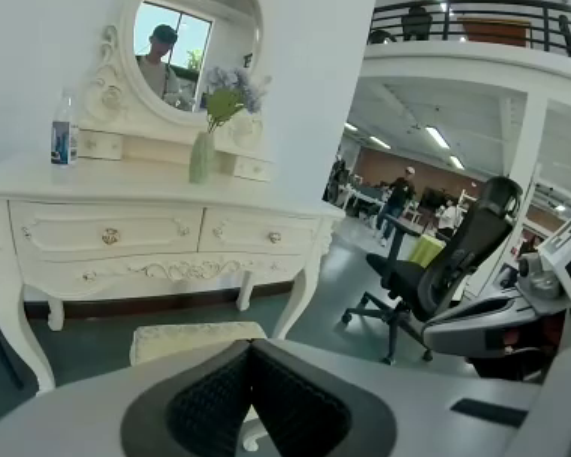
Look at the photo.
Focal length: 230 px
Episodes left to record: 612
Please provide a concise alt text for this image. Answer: A robot gripper faces an ornate white vanity table in a large, open workspace.
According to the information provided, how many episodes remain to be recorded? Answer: There are 612 episodes left to record.
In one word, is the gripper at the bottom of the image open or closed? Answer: Closed
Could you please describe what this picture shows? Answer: The picture shows a gripper in front of a cream-white dressing table with an oval mirror, a bottle and a vase of flowers, while a black office chair and several people appear in the open workspace to the right.
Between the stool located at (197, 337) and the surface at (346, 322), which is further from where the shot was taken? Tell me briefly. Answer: It would be the surface at (346, 322).
